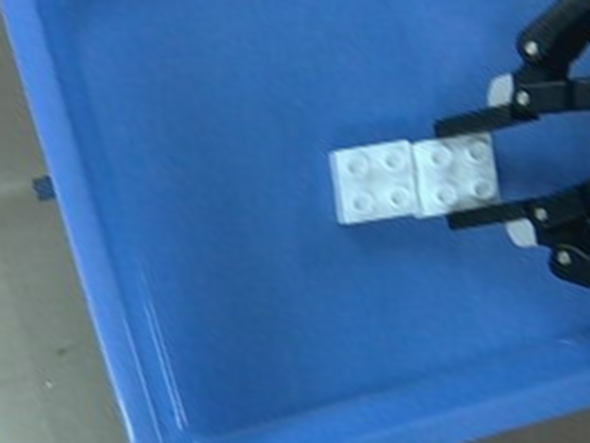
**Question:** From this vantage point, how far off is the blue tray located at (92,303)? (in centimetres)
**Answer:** about 43 cm

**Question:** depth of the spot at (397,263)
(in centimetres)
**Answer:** about 48 cm

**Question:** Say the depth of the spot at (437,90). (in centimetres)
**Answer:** about 48 cm

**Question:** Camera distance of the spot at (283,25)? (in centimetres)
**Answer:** about 47 cm

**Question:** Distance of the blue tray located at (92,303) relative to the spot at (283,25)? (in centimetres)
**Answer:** about 15 cm

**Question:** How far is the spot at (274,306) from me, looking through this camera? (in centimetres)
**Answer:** about 47 cm

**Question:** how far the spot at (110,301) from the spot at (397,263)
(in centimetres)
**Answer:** about 13 cm

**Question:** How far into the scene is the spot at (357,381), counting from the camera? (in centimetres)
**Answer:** about 47 cm

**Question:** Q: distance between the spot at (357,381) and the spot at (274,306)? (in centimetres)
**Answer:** about 5 cm

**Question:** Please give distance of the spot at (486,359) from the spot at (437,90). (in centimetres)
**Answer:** about 12 cm

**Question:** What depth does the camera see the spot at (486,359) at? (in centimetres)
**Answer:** about 48 cm

